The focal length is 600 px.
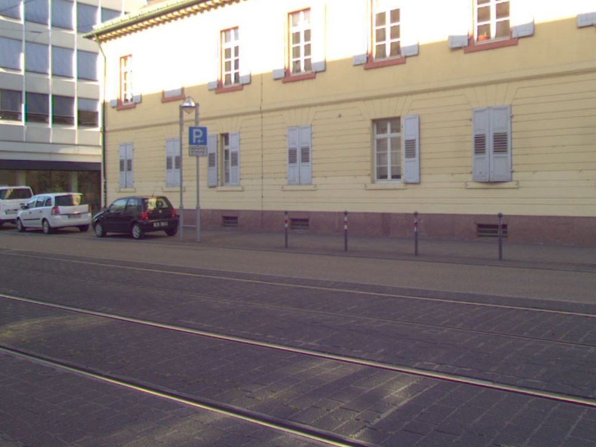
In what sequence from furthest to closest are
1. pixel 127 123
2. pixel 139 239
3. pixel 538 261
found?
pixel 127 123, pixel 139 239, pixel 538 261

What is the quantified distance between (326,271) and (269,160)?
10578mm

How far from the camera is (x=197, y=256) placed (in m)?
15.5

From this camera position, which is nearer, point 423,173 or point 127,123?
point 423,173

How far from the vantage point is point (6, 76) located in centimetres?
3762

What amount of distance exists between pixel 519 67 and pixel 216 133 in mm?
12062

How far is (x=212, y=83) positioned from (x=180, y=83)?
2.09m

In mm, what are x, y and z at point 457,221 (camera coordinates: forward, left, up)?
(17123, -4578, 74)

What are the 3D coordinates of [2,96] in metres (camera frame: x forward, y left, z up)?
(37.51, 18.65, 7.78)

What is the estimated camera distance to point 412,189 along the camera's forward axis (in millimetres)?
18064

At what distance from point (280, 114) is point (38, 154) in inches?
960

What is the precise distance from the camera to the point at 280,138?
2144 cm

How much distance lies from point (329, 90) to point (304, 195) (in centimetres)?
363

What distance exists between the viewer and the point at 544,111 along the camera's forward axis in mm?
15408

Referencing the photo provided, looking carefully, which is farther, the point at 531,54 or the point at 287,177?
the point at 287,177

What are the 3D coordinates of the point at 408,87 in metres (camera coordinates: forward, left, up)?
(17.90, -3.37, 4.02)

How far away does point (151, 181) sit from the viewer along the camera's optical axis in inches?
1042

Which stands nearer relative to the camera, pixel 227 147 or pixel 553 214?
pixel 553 214

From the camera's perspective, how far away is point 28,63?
127ft

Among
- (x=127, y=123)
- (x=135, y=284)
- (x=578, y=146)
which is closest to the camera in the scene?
(x=135, y=284)

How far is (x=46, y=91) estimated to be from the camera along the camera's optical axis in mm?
39523

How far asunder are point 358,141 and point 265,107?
4.29 metres

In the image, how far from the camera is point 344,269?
39.6ft
